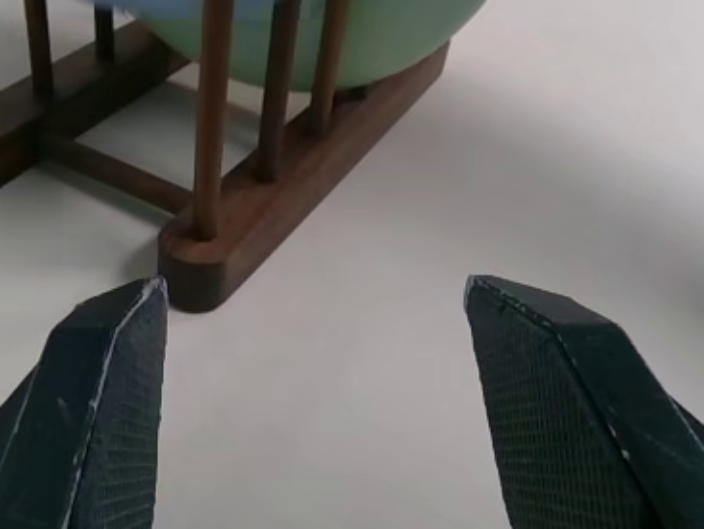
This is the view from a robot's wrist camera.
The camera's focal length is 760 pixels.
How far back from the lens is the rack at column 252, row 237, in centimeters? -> 22.7 centimeters
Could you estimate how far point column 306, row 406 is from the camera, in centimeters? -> 20.4 centimeters
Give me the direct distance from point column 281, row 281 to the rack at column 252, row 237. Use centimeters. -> 2.0 centimeters
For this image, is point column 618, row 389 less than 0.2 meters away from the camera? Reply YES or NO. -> YES
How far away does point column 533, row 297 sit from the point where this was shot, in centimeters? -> 9.2 centimeters
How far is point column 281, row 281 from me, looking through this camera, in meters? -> 0.241 meters
